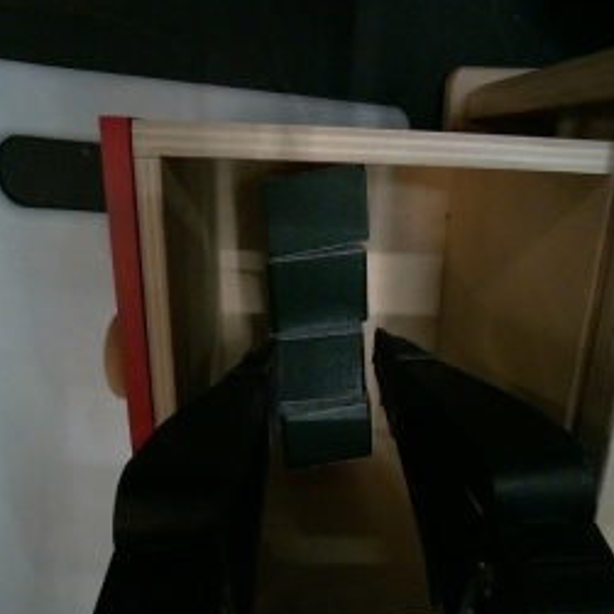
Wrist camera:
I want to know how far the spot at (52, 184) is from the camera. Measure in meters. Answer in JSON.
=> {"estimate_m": 0.158}
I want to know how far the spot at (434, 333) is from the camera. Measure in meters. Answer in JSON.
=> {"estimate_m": 0.187}
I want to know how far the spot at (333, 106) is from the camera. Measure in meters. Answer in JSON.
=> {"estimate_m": 0.167}
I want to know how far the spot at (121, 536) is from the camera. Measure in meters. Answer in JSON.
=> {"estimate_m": 0.070}
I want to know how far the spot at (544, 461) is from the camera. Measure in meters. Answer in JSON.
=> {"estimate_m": 0.072}
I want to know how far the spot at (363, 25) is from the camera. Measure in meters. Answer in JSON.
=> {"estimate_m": 0.163}
